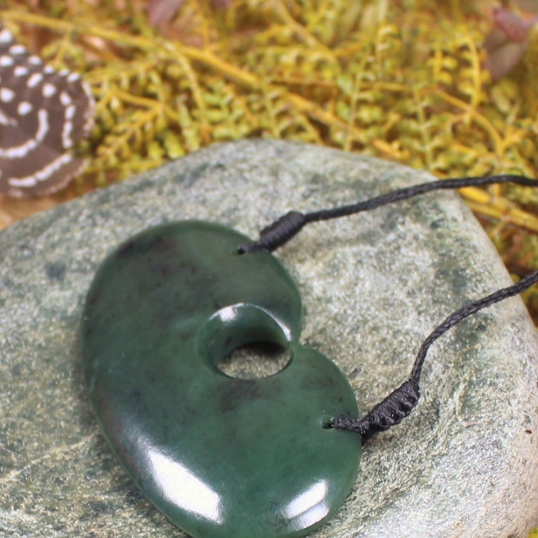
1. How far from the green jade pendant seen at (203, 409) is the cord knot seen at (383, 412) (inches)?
1.0 inches
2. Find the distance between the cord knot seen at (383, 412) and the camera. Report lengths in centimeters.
22.7 centimeters
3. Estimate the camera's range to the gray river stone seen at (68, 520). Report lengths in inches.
9.3 inches
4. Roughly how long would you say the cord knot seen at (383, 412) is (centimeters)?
1.3 centimeters
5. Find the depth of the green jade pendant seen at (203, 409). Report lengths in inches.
9.1 inches
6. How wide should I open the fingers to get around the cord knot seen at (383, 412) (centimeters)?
0.4 centimeters
